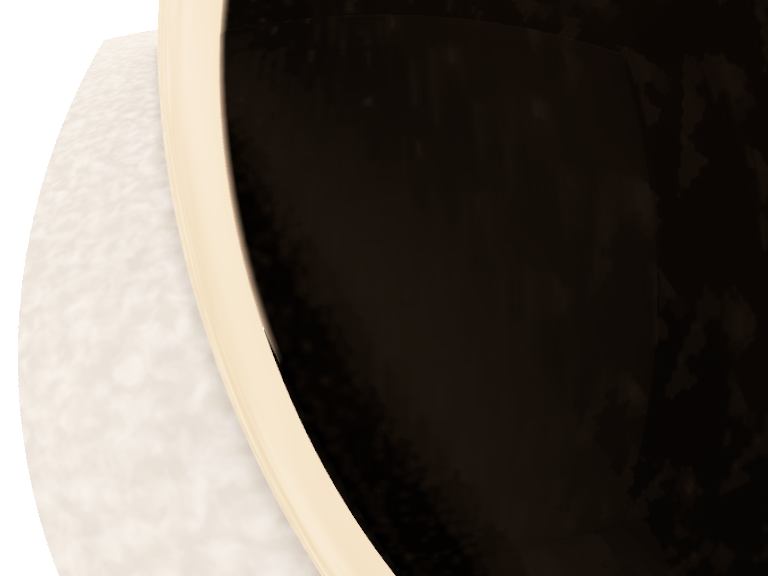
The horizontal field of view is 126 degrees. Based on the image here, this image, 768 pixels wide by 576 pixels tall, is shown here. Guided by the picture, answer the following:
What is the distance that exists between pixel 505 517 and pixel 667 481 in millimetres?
109

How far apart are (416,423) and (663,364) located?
0.544 ft

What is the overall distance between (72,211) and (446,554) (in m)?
0.980

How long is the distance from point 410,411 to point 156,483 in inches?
16.90

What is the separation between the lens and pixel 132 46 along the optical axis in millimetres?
1310

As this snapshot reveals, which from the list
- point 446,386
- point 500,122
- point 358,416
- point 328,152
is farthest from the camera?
point 358,416

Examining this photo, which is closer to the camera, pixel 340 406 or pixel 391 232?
pixel 391 232

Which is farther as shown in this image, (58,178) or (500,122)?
(58,178)

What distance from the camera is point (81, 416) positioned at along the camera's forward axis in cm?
38.0

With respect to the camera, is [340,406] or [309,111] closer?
[309,111]

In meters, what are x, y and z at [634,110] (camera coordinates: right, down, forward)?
(0.068, -0.048, 0.068)

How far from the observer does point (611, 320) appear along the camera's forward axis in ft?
0.307

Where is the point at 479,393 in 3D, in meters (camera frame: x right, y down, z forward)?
(0.046, 0.051, 0.158)

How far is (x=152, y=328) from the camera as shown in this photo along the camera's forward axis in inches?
20.23

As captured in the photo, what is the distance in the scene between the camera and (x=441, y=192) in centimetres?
14.3

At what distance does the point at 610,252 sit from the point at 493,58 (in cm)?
7.6

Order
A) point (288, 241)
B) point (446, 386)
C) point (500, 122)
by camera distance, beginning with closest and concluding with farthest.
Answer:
point (500, 122)
point (446, 386)
point (288, 241)

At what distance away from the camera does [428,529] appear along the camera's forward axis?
0.257m

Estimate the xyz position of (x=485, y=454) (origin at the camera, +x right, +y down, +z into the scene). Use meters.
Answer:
(0.054, 0.088, 0.165)

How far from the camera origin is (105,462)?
14.09 inches

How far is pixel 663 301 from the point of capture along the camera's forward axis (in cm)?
7.7

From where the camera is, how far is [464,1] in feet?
0.319

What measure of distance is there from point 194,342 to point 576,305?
578 millimetres
